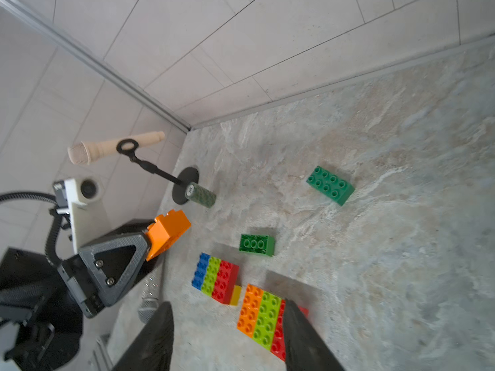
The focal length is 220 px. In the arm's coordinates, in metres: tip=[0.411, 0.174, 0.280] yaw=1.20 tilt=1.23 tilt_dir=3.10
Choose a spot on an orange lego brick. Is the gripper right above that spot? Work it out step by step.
Orange lego brick: at (248, 316)
Spot straight below the gripper: (389, 343)
Error right in the image ≈ -0.167 m
Error up in the image ≈ 0.037 m
Image right, in the arm's axes = (cos(yaw), sin(yaw)) = (cos(1.20), sin(1.20)) = (0.362, 0.932)
Image up, in the arm's axes = (-sin(yaw), cos(yaw)) = (-0.932, 0.362)
Move = error right × image right + error up × image up = -0.167 × (0.362, 0.932) + 0.037 × (-0.932, 0.362) = (-0.095, -0.142) m
Goal = tip + move = (0.411, 0.174) + (-0.095, -0.142) = (0.316, 0.032) m
Length of the move = √((-0.095)² + (-0.142)²) = 0.171 m
Lined up (within 0.02 m)? 0.171 ≥ 0.02, so no
